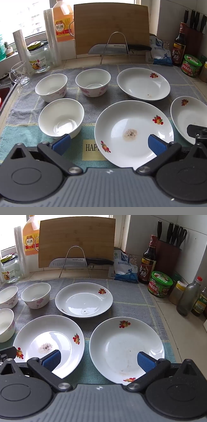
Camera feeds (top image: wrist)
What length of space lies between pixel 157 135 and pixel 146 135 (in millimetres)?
27

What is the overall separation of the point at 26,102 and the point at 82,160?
0.983ft

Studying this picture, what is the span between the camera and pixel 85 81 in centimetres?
39.6

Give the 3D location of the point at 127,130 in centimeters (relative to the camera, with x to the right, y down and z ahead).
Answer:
(5.7, 6.4, 28.2)

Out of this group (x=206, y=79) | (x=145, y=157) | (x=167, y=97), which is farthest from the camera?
(x=206, y=79)

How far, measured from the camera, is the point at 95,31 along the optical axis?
1.499 feet

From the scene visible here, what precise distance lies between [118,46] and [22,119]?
0.481 metres

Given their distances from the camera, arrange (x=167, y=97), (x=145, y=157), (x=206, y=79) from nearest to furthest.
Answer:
(x=145, y=157) < (x=167, y=97) < (x=206, y=79)

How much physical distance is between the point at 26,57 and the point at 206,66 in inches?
34.34

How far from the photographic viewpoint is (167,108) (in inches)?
12.97

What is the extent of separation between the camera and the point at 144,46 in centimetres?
49.3

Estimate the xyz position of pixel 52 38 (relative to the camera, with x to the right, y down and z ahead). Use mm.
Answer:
(-237, -298, 449)

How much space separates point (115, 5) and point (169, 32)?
332 millimetres

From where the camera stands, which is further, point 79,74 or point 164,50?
point 164,50

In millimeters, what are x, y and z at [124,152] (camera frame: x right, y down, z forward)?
(45, 107, 241)

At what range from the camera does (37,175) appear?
0.048m

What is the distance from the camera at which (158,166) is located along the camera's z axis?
0.059m

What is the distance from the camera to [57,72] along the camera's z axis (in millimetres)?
491

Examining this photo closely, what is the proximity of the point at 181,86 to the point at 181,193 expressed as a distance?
47.5cm

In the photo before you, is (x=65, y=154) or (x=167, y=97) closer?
(x=65, y=154)

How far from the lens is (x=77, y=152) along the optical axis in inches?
9.95

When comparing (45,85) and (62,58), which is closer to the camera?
(45,85)

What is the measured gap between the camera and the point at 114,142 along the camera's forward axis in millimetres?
260
